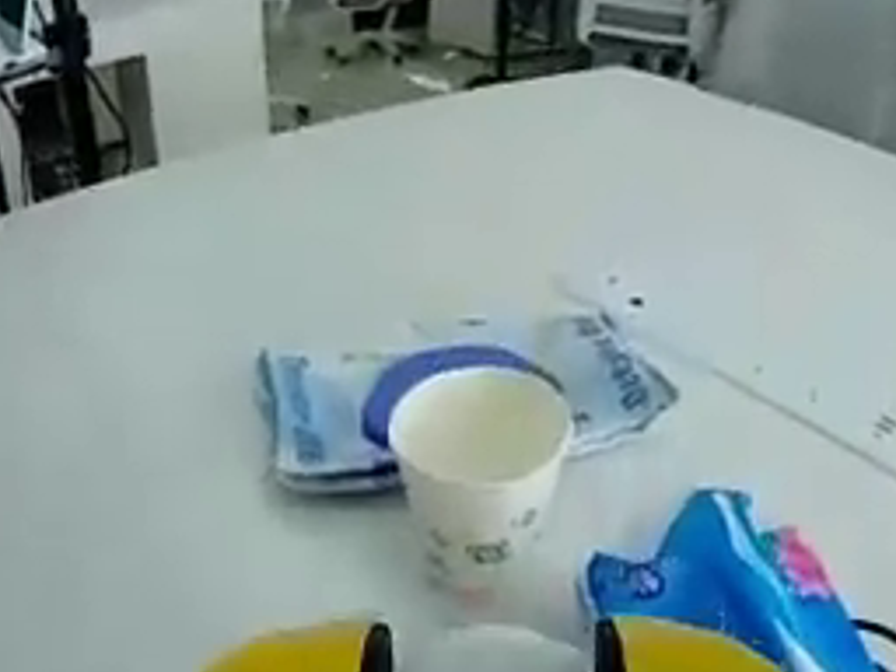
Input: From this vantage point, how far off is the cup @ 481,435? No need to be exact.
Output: 12 in
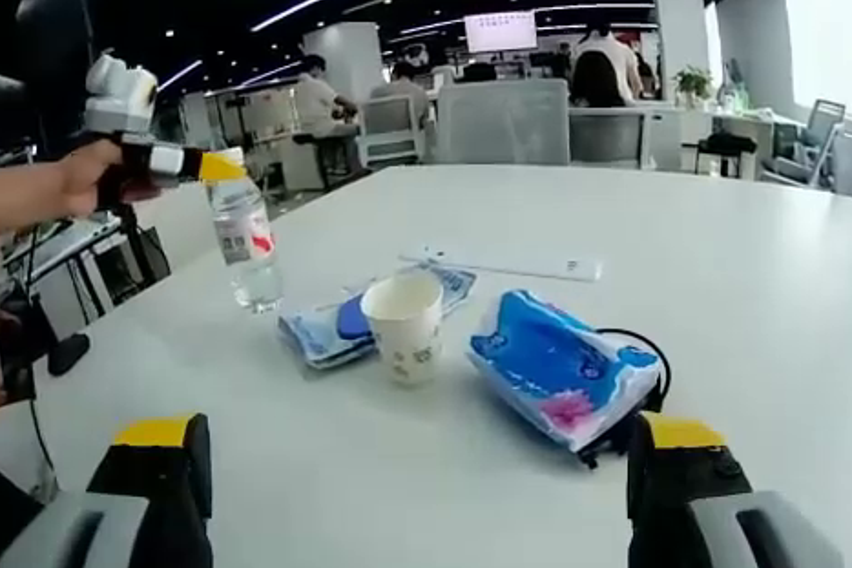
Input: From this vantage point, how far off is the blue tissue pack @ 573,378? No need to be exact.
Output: 10 in
